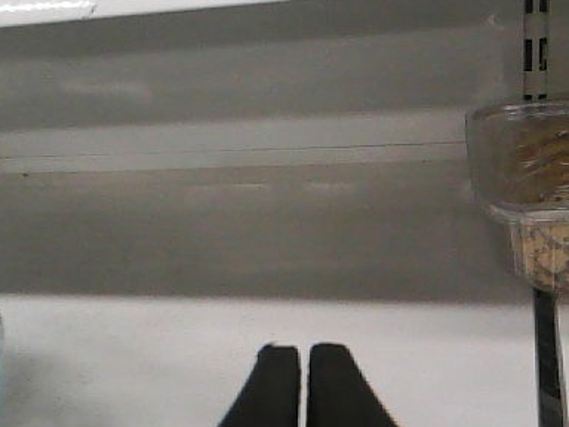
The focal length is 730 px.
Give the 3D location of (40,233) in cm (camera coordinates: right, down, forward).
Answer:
(-23.0, 1.9, 70.2)

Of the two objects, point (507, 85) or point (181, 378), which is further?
point (507, 85)

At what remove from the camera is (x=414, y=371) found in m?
0.456

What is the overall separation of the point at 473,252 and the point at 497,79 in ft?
0.519

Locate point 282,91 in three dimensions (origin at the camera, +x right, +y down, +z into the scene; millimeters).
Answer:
(-1, -112, 669)

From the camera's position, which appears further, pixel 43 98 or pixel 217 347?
pixel 43 98

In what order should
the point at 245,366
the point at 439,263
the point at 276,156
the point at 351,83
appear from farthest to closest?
1. the point at 276,156
2. the point at 351,83
3. the point at 439,263
4. the point at 245,366

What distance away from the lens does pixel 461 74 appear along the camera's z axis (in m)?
0.614

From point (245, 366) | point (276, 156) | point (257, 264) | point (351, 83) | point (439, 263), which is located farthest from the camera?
point (276, 156)

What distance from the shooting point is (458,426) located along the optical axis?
41.4 centimetres

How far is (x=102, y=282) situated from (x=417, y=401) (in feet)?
0.957

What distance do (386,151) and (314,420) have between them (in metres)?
0.590

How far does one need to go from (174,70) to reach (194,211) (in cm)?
13.4

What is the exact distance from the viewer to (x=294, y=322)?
0.517 metres

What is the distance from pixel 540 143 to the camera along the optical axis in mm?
490

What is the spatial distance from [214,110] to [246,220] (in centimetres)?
12.2

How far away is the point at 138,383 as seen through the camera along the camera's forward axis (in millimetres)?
496

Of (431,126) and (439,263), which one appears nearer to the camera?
(439,263)

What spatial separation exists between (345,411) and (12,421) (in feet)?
1.487

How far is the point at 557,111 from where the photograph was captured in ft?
1.705

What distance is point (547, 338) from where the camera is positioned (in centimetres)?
46.5

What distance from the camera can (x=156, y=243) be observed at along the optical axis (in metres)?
0.643

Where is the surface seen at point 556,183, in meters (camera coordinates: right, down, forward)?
(0.167, -0.019, 0.446)
